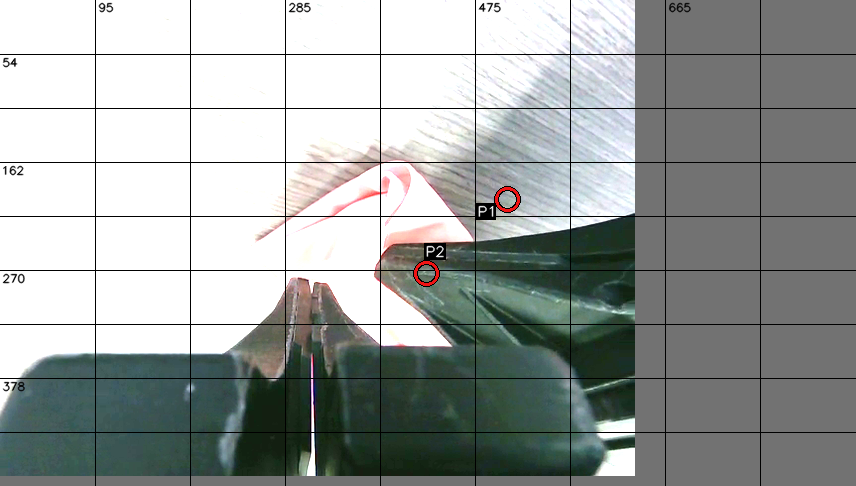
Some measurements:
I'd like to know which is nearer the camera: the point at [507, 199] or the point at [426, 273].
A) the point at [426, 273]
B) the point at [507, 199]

A) the point at [426, 273]

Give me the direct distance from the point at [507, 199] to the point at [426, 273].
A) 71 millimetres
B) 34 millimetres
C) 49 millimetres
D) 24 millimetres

A) 71 millimetres

